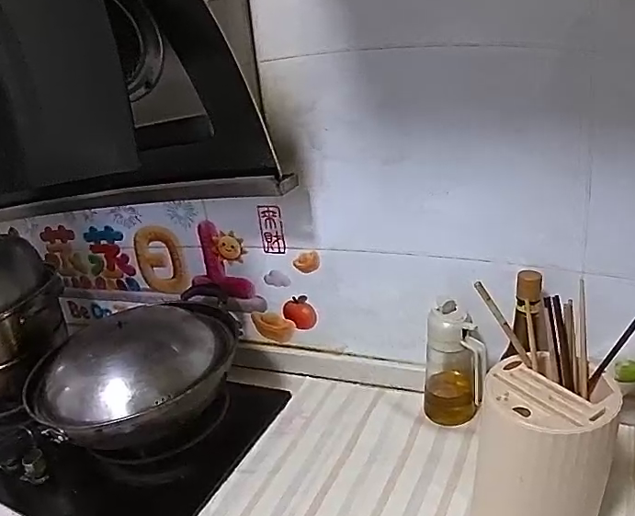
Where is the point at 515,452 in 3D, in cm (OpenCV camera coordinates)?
(19.8, 18.8, 50.9)

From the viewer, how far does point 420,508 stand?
2.176ft

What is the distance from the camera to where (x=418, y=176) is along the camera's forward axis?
0.776 metres

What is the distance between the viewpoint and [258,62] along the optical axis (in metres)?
0.812

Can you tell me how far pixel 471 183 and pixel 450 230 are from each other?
0.078 m

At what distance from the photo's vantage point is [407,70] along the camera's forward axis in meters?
0.724

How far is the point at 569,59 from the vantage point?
2.037 ft

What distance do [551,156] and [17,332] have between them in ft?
2.971

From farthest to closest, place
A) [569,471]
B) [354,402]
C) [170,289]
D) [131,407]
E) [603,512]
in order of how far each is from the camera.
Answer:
[170,289] → [354,402] → [131,407] → [603,512] → [569,471]

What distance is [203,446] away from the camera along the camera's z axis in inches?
32.84

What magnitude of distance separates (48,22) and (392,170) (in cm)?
52.2

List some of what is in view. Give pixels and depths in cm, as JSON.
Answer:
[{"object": "wok", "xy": [135, 378], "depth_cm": 76.0}, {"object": "stove", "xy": [126, 479], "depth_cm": 78.5}, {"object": "counter", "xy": [346, 488], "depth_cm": 71.6}, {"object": "range hood", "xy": [52, 38], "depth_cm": 64.7}, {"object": "holder", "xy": [544, 475], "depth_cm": 49.4}]

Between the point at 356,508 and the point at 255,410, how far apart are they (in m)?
0.285

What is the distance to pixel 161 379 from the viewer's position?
77.3 centimetres

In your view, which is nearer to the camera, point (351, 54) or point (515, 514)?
point (515, 514)

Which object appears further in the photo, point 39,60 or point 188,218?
point 188,218

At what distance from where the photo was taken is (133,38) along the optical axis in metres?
0.701

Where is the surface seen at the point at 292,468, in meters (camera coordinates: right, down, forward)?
(-0.039, 0.301, 0.768)
